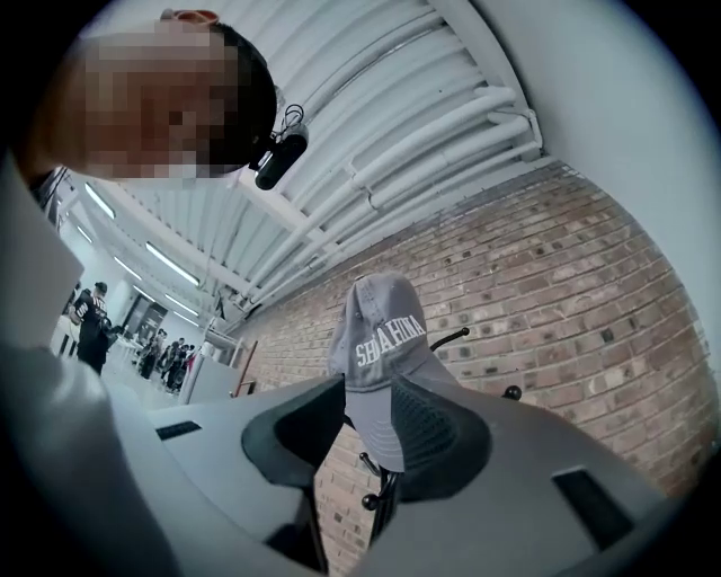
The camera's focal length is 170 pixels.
> camera to the cap near (377, 339) distance pls
Answer in a sentence.
The cap near (377, 339) sits about 173 mm away.
> Is the spot at (229, 211) in excess of 800 mm from the lens? (yes/no)
yes
> Where along the depth axis is the spot at (283, 374), counting from the camera? Tell me briefly.
Looks like 1137 mm.
